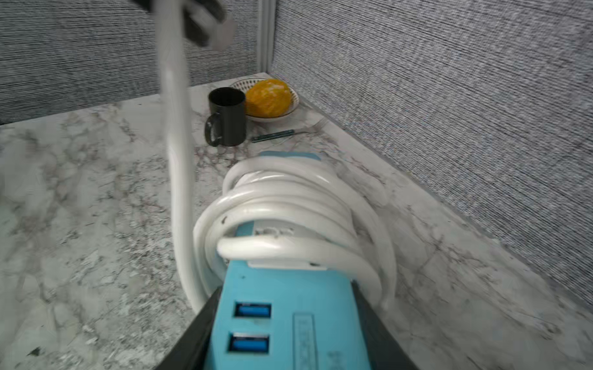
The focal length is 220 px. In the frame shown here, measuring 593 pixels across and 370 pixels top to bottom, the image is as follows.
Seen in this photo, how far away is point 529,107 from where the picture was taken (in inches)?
13.45

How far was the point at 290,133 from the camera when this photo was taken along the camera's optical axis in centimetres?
57.2

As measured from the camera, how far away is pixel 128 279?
0.300 m

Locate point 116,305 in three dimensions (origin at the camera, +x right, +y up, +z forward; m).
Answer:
(-0.235, -0.147, 0.279)

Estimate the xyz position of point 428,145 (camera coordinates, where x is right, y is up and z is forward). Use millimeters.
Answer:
(276, 79, 467)

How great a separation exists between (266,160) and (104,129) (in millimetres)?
582

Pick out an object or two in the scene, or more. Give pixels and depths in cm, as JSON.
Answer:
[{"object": "table", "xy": [85, 189], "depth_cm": 37.9}]

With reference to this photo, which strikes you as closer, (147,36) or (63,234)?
(63,234)

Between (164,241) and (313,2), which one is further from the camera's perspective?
(313,2)

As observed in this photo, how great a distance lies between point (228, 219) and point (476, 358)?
15.85 inches

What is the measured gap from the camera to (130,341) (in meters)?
0.259

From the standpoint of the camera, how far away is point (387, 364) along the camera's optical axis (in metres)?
0.070

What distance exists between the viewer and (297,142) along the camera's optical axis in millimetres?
563

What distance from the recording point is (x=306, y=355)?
0.215 ft

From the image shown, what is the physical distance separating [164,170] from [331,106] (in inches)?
18.37

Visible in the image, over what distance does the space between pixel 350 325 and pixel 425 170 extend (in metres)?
0.494

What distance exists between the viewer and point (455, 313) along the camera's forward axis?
346 mm

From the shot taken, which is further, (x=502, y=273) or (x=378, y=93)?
(x=378, y=93)
